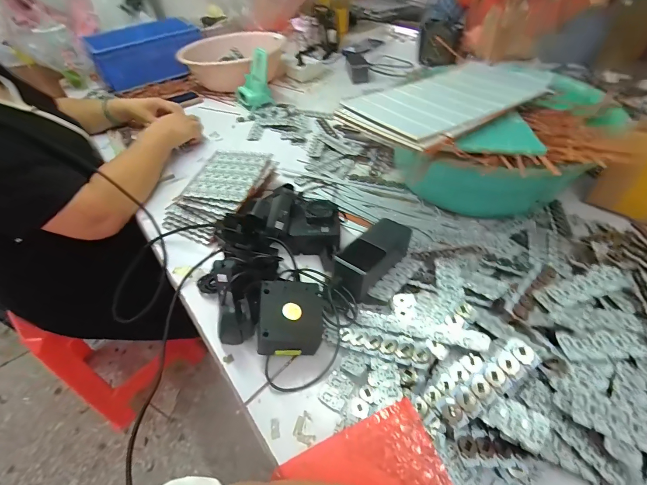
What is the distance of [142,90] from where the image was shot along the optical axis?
3.456 feet

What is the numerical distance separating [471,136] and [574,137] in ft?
0.445

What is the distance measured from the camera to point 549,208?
549mm

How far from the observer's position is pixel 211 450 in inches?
40.23

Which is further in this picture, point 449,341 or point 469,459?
point 449,341

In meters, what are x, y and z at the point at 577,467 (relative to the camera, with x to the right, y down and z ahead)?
(0.228, 0.202, 0.297)

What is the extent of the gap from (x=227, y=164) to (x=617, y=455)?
0.629m

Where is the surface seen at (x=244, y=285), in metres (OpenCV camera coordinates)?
(-0.105, 0.057, 0.437)

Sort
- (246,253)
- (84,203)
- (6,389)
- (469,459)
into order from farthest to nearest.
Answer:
1. (6,389)
2. (84,203)
3. (246,253)
4. (469,459)

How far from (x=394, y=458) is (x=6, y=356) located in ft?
5.175

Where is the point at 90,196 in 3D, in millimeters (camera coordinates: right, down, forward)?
(-380, -75, 540)

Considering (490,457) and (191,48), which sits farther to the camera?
(191,48)

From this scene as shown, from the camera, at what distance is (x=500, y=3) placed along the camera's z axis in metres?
1.074

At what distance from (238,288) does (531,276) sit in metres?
0.368

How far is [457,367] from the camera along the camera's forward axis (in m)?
0.349

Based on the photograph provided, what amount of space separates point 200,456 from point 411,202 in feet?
3.253

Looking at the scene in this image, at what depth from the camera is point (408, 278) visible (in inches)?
17.81

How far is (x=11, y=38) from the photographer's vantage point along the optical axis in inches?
43.35

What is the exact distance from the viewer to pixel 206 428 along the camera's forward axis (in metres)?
1.057

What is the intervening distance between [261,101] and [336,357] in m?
0.739

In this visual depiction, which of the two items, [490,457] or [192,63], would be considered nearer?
[490,457]

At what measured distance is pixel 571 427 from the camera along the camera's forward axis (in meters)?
0.305

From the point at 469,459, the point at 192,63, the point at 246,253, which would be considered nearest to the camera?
the point at 469,459
